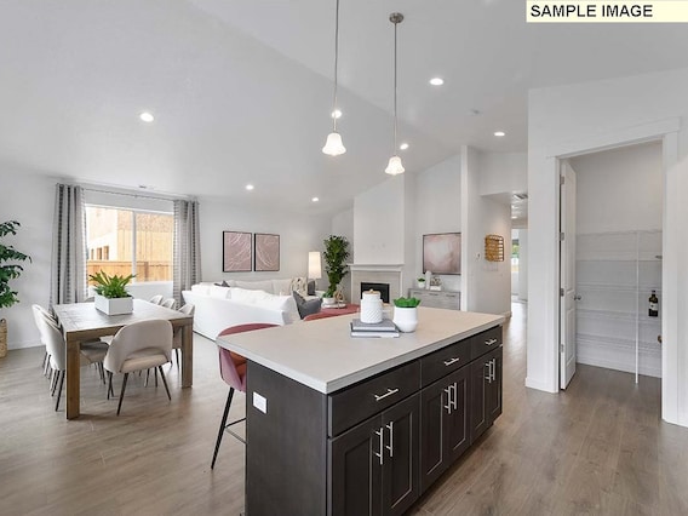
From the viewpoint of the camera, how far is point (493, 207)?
23.4 ft

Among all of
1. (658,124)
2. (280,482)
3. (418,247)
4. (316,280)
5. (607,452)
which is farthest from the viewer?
(316,280)

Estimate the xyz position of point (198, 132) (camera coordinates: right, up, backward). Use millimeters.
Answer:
(-1955, 1671, -4461)

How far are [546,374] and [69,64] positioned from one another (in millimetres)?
5397

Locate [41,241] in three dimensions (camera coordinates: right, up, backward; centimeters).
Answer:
(-454, 25, -490)

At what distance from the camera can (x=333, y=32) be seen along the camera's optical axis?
287cm

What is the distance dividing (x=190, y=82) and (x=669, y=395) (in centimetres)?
522

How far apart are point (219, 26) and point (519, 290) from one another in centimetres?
1112

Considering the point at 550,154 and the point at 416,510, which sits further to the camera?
the point at 550,154

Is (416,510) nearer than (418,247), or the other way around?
(416,510)

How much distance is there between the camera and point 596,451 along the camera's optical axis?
2.38 metres

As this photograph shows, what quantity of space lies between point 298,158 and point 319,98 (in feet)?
5.13

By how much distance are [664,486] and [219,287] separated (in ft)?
16.9

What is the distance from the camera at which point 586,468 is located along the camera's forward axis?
7.19 feet

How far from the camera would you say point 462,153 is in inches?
243

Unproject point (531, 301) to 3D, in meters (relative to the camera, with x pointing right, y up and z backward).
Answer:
(1.92, -0.44, -3.63)

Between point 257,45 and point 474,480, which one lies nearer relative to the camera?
point 474,480

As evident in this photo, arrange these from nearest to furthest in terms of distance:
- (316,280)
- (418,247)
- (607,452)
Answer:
(607,452) → (418,247) → (316,280)

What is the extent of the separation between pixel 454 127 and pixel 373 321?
4.01 m

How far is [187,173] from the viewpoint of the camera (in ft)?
18.0

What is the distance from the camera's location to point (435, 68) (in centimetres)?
332

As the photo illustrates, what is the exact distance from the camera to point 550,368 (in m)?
3.45

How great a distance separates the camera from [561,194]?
11.6ft
